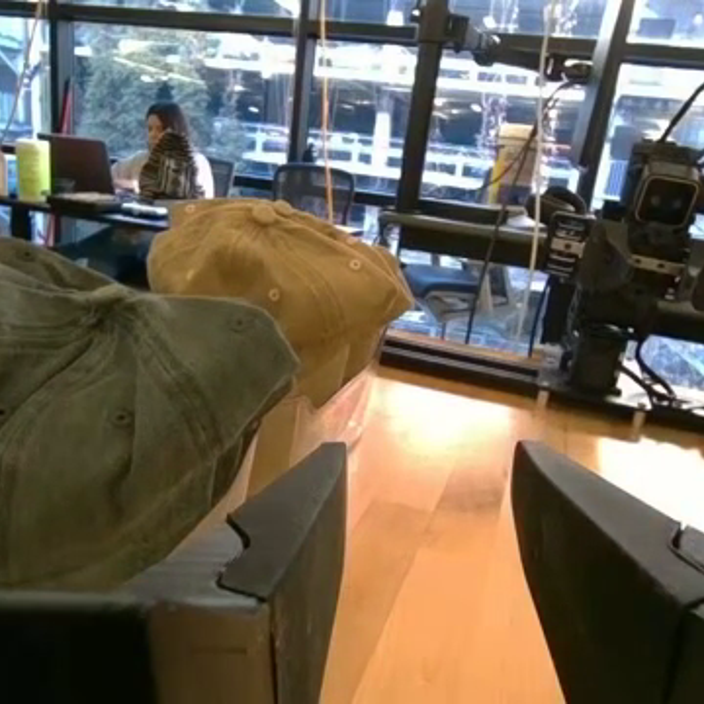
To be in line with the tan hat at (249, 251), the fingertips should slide 86 mm to the left.
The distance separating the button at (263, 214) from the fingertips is 377 mm.
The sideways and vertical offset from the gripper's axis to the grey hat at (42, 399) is 130 mm to the left and 41 mm down.
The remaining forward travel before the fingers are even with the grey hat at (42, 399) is 121 mm.
